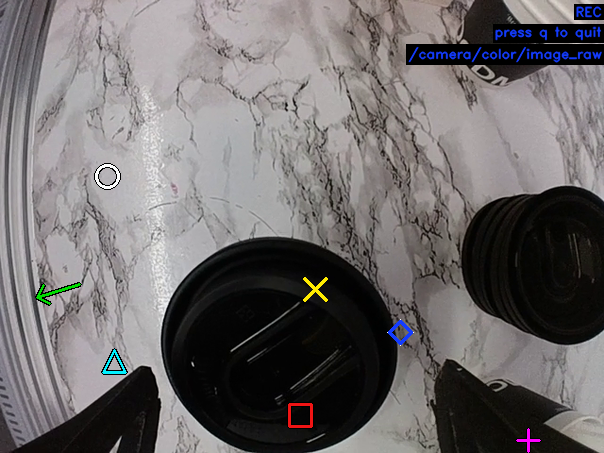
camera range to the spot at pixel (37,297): 22.2 centimetres.
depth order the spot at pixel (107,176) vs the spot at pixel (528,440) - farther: The spot at pixel (107,176).
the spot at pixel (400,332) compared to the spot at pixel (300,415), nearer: The spot at pixel (300,415).
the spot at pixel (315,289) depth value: 9.5 centimetres.
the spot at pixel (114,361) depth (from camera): 22.0 centimetres.
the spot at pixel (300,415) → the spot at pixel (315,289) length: 4.6 centimetres.
